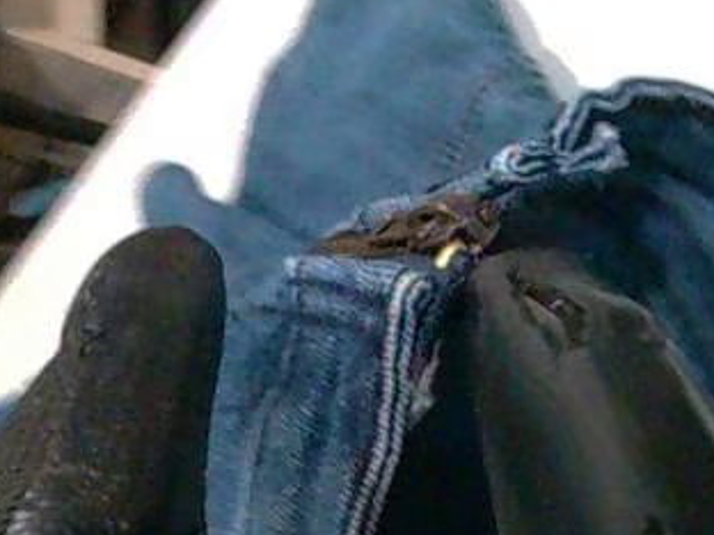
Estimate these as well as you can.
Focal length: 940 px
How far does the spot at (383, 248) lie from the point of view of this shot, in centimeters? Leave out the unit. 10.8
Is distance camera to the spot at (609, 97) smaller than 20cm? yep
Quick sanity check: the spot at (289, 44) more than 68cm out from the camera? nope
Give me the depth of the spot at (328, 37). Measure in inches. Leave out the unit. 13.2
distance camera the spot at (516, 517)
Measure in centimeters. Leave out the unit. 7.9
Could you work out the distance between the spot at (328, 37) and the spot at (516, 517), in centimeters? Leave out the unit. 27.8
